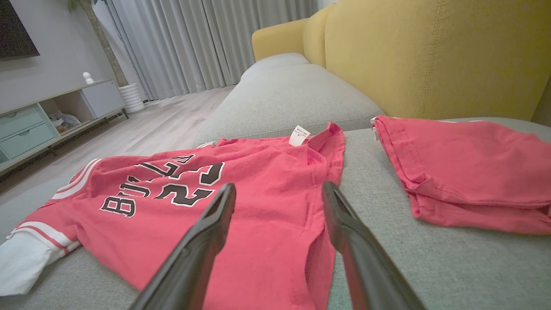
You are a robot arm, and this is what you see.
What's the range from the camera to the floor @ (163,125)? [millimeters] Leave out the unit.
2102

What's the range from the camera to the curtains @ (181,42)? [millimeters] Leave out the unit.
3185

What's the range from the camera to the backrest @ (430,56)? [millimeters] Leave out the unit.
431

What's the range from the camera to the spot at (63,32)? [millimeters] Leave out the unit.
2246

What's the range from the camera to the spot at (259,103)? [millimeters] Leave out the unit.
673

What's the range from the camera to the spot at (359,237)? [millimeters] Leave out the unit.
76

